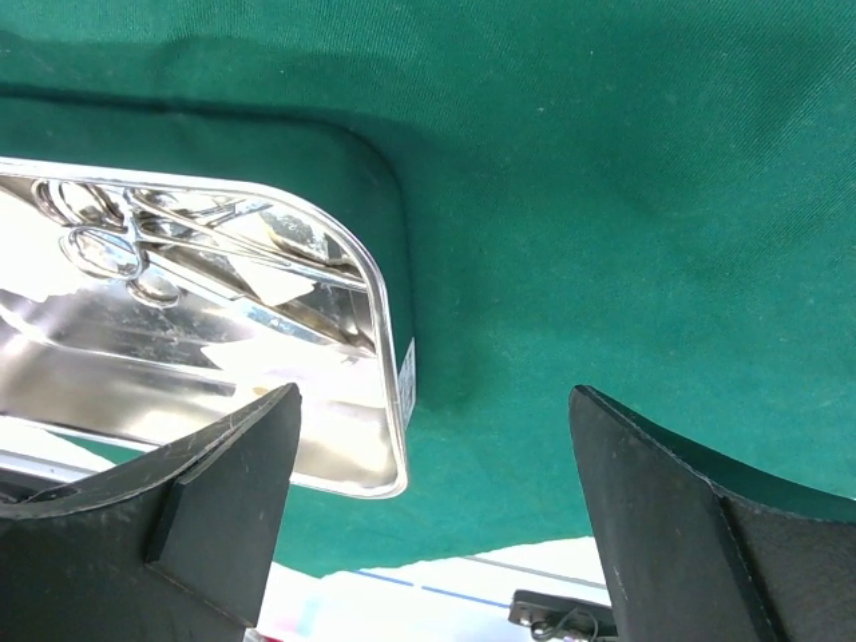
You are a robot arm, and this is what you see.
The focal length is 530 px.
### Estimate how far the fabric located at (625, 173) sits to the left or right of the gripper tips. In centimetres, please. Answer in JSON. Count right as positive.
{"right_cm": 5.3}

